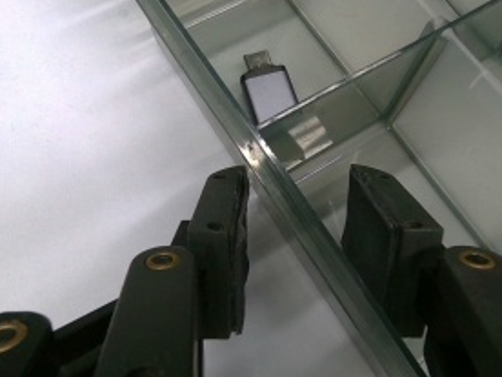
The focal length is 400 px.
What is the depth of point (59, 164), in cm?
11.5
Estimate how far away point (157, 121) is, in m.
0.12
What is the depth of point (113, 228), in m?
0.11
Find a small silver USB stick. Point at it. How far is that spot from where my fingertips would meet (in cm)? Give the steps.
Where the fingertips would meet: at (307, 207), depth ≈ 11.2 cm
Small silver USB stick: at (268, 91), depth ≈ 11.6 cm
Ahead = object depth - fingertip depth = 11.6 - 11.2 = 0.4 cm
Right of the fingertips ≈ -1.1 cm
Down from the fingertips ≈ -3.4 cm
Straight-line distance = √(ahead² + right² + down²) = √(0.4² + (-1.1)² + (-3.4)²) = 3.6 cm
